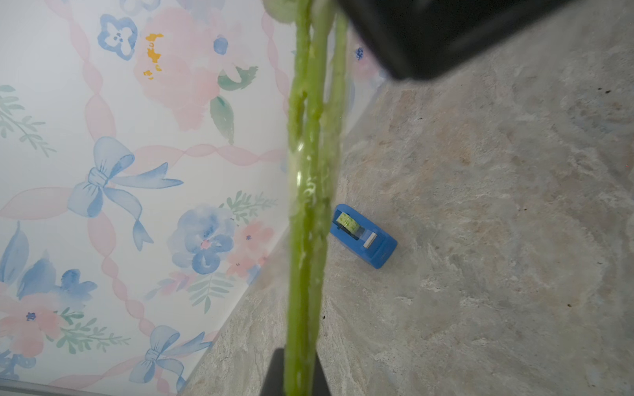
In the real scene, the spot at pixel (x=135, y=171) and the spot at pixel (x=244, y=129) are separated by 0.222 m, point to point.
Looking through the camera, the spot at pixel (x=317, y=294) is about 0.071 m away.
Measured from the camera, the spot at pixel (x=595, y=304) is 0.258 m away.
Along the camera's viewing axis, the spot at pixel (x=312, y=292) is 0.069 m out.
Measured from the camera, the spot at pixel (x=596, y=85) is 0.361 m away.
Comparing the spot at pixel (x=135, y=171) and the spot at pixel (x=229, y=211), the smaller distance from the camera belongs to the spot at pixel (x=135, y=171).
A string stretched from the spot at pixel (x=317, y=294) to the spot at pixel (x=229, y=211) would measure 0.542 m.
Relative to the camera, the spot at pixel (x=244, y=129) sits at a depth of 0.558 m.
